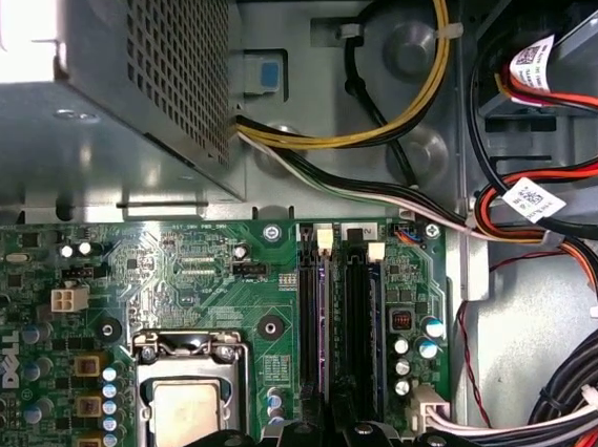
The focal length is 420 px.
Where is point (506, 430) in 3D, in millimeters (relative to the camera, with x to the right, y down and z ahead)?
(72, 72, 141)

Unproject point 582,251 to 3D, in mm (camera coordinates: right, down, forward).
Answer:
(109, 11, 159)

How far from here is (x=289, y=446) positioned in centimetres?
9.7

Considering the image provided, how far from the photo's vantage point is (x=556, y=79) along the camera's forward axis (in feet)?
0.477

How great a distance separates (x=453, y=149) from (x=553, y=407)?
0.381 feet

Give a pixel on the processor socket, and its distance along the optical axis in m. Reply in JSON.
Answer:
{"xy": [184, 400], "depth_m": 0.181}

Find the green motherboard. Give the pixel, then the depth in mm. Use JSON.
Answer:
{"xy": [173, 263], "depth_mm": 191}

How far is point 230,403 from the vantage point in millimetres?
181

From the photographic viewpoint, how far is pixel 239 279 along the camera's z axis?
0.190 meters

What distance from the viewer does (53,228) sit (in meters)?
0.193

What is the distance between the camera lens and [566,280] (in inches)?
7.94

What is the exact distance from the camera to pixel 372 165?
20.0 cm

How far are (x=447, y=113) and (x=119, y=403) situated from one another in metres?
0.203

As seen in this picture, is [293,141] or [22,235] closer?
[293,141]

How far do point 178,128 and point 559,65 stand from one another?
124 millimetres

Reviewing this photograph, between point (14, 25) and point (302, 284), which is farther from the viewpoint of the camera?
point (302, 284)

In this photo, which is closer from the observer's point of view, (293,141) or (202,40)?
(202,40)

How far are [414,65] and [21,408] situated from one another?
9.70 inches

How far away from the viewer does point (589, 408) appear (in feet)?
0.431
